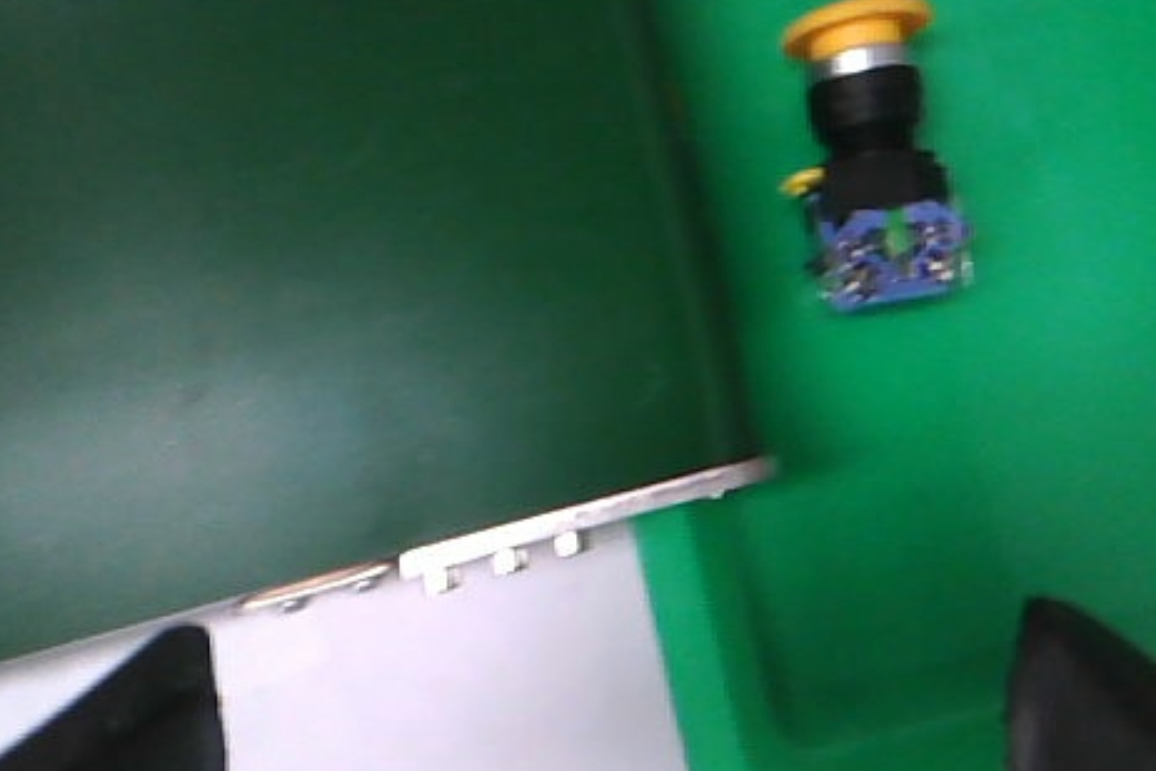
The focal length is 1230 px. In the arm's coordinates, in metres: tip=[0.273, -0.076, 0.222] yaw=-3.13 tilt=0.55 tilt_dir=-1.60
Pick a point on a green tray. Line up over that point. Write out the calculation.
Green tray: pixel (1152, 427)
Spot straight below the gripper: (615, 646)
Offset right in the image ≈ 0.146 m
Offset up in the image ≈ 0.055 m
Image right, in the arm's axes = (cos(yaw), sin(yaw)) = (cos(-3.13), sin(-3.13)) = (-1.000, -0.012)
Image up, in the arm's axes = (-sin(yaw), cos(yaw)) = (0.012, -1.000)
Move = offset right × image right + offset up × image up = 0.146 × (-1.000, -0.012) + 0.055 × (0.012, -1.000) = (-0.145, -0.057) m
Goal = tip + move = (0.273, -0.076) + (-0.145, -0.057) = (0.128, -0.133) m
Distance to move = √((-0.145)² + (-0.057)²) = 0.156 m
Lined up to begin with (within 0.02 m)? 0.156 ≥ 0.02, so no
